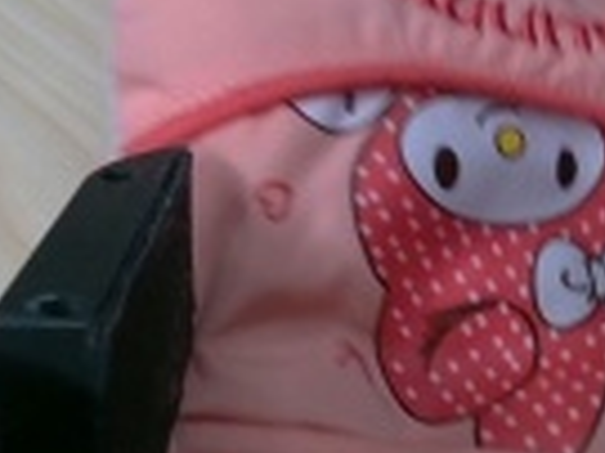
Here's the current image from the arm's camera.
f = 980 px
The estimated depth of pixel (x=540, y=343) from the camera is 10 centimeters.
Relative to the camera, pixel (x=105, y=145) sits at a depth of 17 centimeters.
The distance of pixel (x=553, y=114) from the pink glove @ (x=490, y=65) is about 1 centimeter.
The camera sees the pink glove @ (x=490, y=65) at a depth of 11 centimeters.
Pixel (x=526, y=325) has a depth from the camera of 10 centimeters.
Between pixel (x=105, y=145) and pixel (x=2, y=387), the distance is 10 centimeters.
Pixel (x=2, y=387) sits 7 centimeters from the camera.
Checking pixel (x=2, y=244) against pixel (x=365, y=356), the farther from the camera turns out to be pixel (x=2, y=244).
